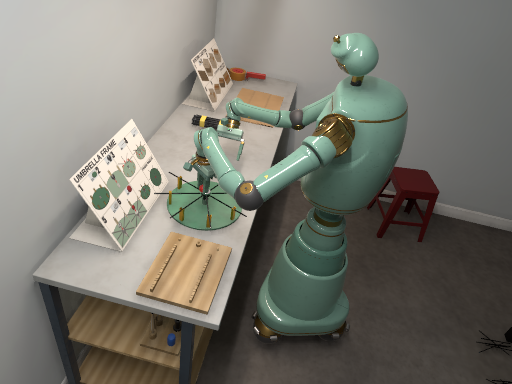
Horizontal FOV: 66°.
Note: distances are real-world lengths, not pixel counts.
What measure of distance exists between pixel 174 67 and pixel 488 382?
2306mm

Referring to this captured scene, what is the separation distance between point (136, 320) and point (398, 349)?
1.40 m

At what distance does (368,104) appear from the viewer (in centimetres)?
124.9

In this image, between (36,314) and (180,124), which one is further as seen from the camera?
(180,124)

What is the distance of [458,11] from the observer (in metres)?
2.31

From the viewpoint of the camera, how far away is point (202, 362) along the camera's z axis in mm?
1908

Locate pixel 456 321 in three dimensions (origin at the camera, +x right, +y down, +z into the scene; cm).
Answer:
(117.7, 76.0, 232.4)

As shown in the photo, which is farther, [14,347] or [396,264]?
[396,264]

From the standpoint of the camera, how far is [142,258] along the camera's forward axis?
1.33 meters

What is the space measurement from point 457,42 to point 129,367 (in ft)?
8.34

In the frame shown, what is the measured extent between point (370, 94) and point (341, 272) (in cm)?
83.2

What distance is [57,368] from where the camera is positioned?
158.2 centimetres

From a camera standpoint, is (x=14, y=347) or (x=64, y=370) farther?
(x=64, y=370)

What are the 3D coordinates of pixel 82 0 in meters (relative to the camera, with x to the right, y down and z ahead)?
(-0.515, -0.568, 1.175)

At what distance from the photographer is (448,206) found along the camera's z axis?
3077 millimetres

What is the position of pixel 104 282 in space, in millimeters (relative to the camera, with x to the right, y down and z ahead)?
(-473, 282, 1235)

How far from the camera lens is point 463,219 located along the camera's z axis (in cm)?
311.6

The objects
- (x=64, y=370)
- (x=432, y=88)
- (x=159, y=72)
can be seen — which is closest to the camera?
(x=64, y=370)

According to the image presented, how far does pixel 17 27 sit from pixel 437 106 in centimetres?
248.0

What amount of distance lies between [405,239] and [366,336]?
3.084 ft

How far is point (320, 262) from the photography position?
1705mm

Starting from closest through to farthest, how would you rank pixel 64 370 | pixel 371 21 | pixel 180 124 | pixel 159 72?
pixel 64 370
pixel 159 72
pixel 180 124
pixel 371 21

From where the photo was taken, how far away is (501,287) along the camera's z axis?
2.60m
